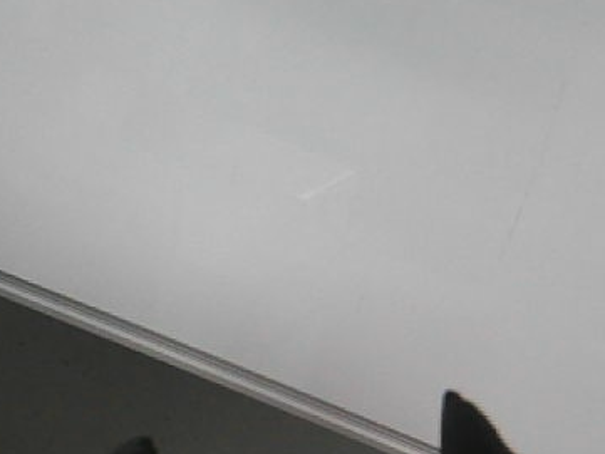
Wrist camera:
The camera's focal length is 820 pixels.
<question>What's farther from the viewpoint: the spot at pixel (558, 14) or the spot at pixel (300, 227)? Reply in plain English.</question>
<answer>Probably the spot at pixel (300, 227).</answer>
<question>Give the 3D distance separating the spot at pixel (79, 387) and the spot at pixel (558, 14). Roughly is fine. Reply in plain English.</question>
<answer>That's roughly 80 cm.</answer>
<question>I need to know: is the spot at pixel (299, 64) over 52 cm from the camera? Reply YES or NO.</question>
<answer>NO.</answer>
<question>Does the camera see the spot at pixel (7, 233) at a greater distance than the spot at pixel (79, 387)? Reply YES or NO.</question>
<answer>NO.</answer>
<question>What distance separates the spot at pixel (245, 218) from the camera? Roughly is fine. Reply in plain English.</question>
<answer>It's 37 cm away.</answer>
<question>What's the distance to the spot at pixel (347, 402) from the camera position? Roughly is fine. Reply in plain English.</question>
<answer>I'd say 41 cm.</answer>
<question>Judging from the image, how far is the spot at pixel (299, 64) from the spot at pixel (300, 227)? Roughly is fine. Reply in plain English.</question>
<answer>About 7 cm apart.</answer>
